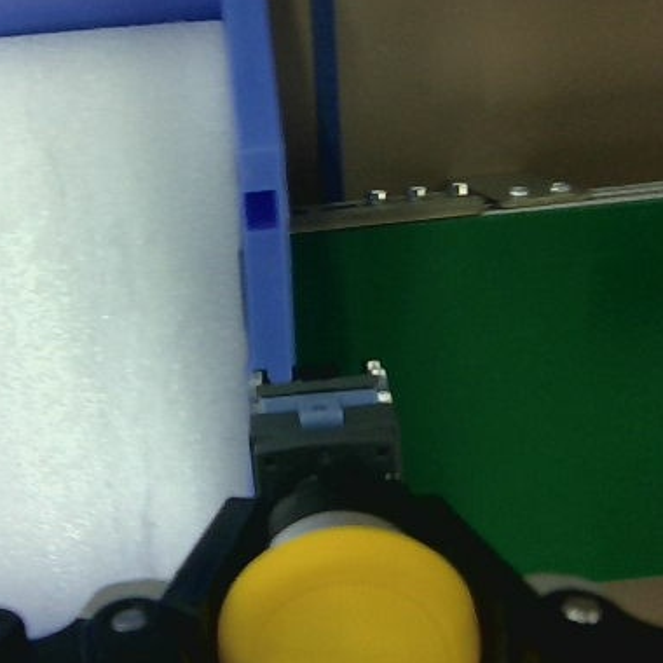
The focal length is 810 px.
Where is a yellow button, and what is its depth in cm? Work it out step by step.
Pixel: (353, 594)
Endpoints: (227, 595), (470, 595)
Size in the image = 470 - 227 = 243 px
Physical size ≈ 3.4 cm
Depth = focal length * physical size / size in the image = 810 * 3.4 / 243 = 11.3 cm
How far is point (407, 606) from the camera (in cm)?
11.3
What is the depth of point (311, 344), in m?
0.28
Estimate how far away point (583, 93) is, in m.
0.34
